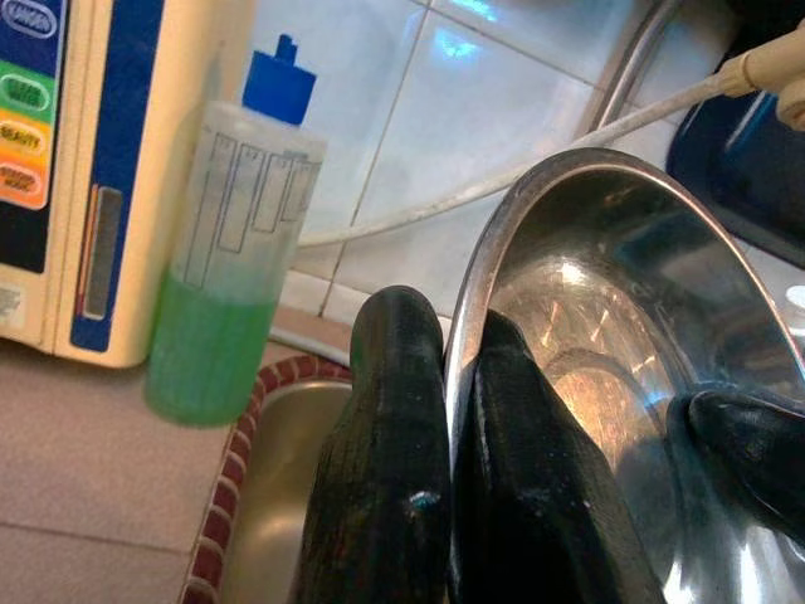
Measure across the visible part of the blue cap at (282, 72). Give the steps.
True size ≈ 3.5 cm
Edge pixels: (269, 114), (292, 44)
Apparent size = √((292 - 269)² + (114 - 44)²) = 74 px
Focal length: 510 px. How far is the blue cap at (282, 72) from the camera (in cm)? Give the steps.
Distance from the camera = focal length · true size / apparent size = 510 · 3.5 / 74 = 24.1 cm
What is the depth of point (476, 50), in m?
0.401
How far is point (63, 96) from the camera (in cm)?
21.0
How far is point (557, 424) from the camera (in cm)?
6.5
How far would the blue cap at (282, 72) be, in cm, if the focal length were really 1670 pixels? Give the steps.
Distance from the camera = focal length · true size / apparent size = 1670 · 3.5 / 74 = 79.0 cm
